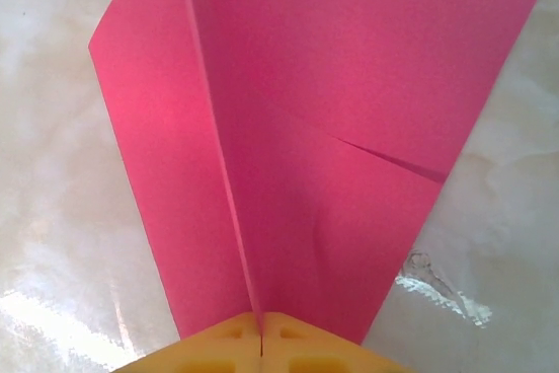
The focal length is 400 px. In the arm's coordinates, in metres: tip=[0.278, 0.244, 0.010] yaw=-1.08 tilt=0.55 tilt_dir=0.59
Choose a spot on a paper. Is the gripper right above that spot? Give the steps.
Paper: pixel (296, 81)
Spot straight below the gripper: (265, 327)
Error right in the picture ≈ 0.008 m
Error up in the picture ≈ 0.062 m
Picture right, in the arm's axes = (cos(yaw), sin(yaw)) = (cos(-1.08), sin(-1.08)) = (0.471, -0.882)
Picture up, in the arm's axes = (-sin(yaw), cos(yaw)) = (0.882, 0.471)
Move = error right * picture right + error up * picture up = 0.008 * (0.471, -0.882) + 0.062 * (0.882, 0.471) = (0.058, 0.022) m
Target = tip + move = (0.278, 0.244) + (0.058, 0.022) = (0.336, 0.266) m
Distance to move = sqrt(0.058^2 + 0.022^2) = 0.062 m
Lined up (within 0.02 m)? 0.062 >= 0.02, so no
